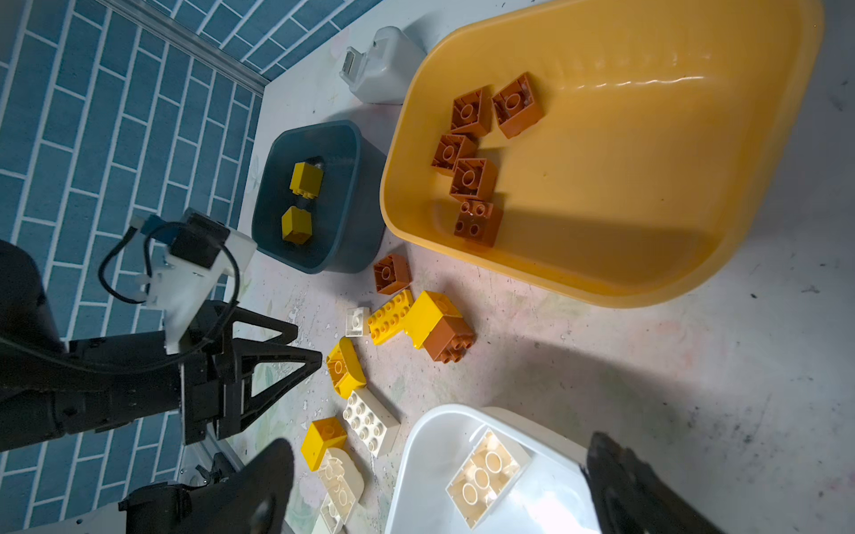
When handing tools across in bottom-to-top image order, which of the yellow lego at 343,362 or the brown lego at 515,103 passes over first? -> the yellow lego
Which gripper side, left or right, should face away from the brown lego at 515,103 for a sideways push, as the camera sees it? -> left
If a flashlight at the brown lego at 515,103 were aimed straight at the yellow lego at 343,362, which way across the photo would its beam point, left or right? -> left
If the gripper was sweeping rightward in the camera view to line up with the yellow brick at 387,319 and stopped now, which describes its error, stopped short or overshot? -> overshot
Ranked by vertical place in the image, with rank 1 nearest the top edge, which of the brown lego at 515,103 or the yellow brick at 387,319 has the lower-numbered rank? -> the brown lego
